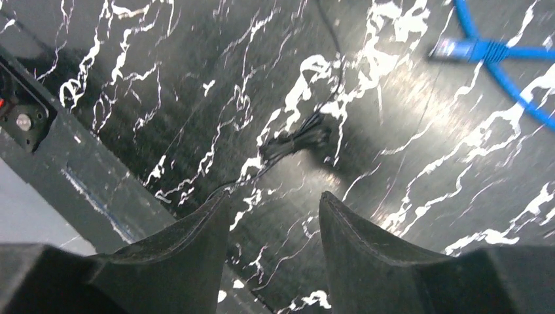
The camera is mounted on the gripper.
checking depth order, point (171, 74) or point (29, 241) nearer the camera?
Point (171, 74).
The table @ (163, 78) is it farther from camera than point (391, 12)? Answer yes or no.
Yes.
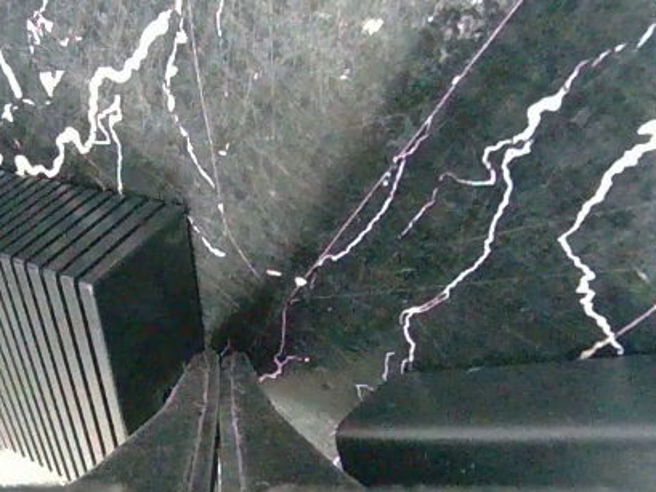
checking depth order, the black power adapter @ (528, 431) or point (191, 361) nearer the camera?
The black power adapter @ (528, 431).
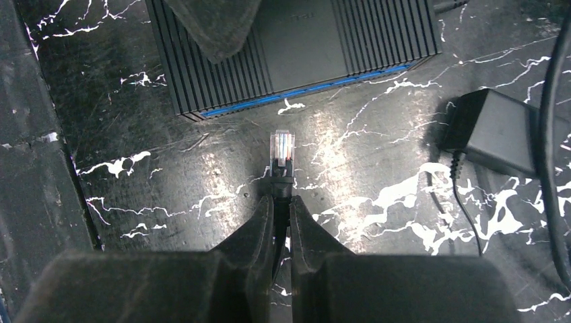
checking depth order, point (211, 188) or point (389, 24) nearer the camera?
Point (389, 24).
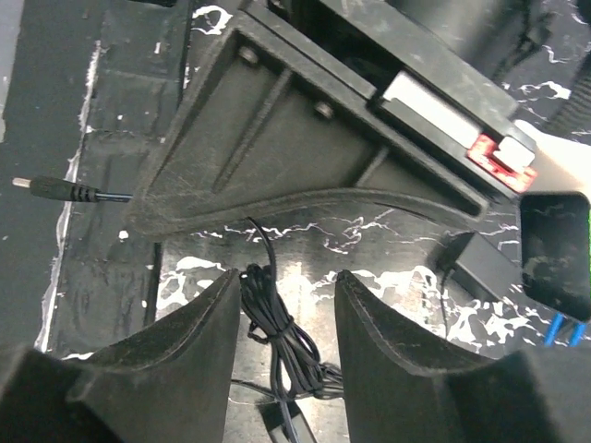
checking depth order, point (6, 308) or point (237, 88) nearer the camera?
Point (237, 88).
